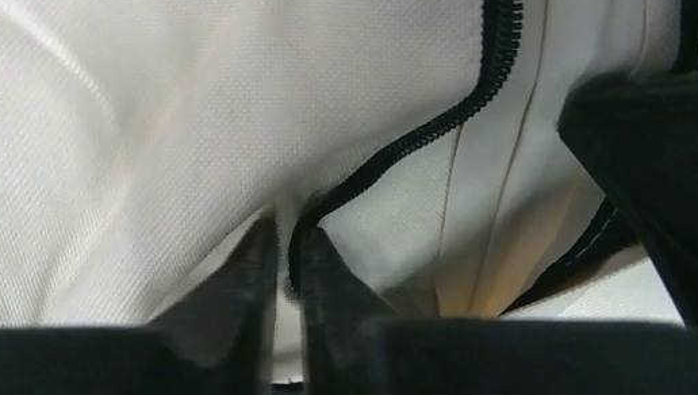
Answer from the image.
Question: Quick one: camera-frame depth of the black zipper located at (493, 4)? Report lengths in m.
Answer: In this image, the depth of the black zipper located at (493, 4) is roughly 0.117 m.

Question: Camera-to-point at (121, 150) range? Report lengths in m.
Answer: The point at (121, 150) appears at a camera distance of 0.135 m.

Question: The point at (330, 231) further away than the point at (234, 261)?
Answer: Yes.

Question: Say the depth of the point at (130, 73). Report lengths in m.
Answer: Measured from the camera, the point at (130, 73) is 0.124 m away.

